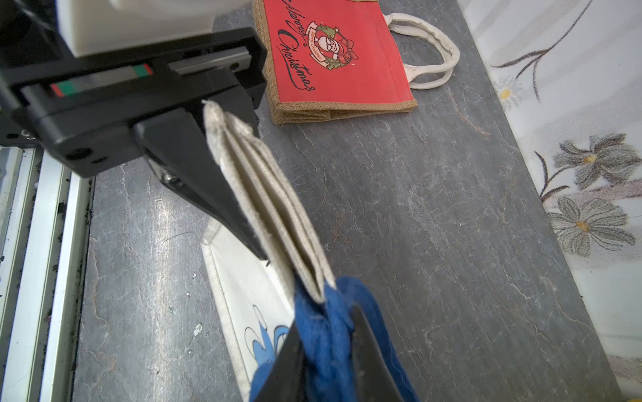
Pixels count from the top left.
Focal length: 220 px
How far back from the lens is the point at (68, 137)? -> 0.080 m
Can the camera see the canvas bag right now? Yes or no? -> Yes
